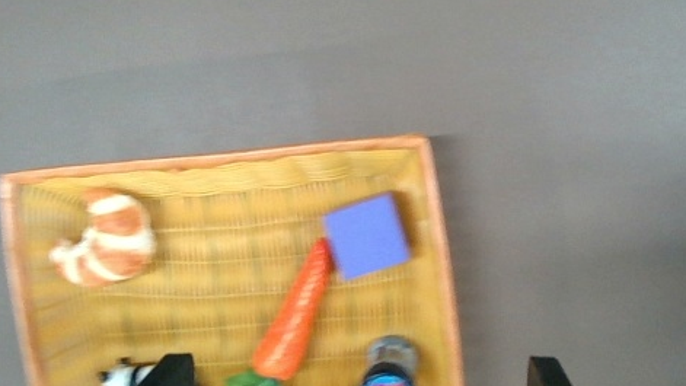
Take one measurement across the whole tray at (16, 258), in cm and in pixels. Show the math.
Real size ≈ 40.1 cm
Edge pixels: (18, 330), (453, 290)
Size in the image = sqrt((453 - 18)^2 + (330 - 290)^2) = 437 px
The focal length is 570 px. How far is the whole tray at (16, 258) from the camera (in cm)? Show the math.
Depth = focal length * real size / size in the image = 570 * 40.1 / 437 = 52.3 cm
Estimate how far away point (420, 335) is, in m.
0.54
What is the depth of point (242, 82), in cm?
56.1
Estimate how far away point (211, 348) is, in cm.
57.2
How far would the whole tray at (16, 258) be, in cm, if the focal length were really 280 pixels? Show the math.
Depth = focal length * real size / size in the image = 280 * 40.1 / 437 = 25.7 cm
